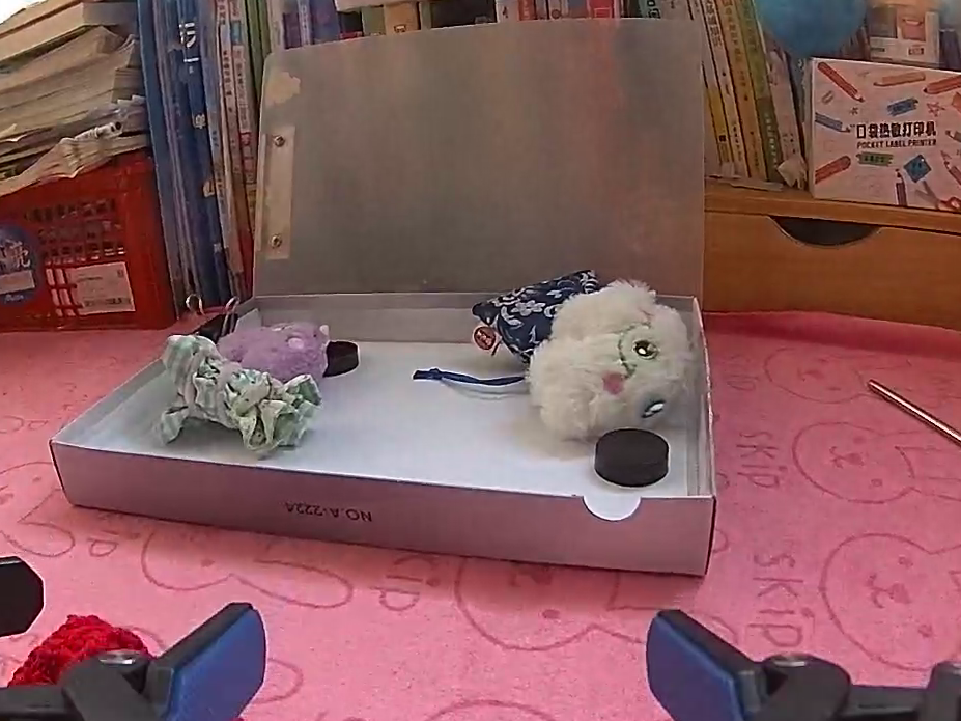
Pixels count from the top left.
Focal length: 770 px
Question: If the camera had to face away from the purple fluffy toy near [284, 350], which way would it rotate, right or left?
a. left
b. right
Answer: b. right

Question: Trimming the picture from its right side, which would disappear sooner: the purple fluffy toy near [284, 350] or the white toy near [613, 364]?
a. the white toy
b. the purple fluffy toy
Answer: a. the white toy

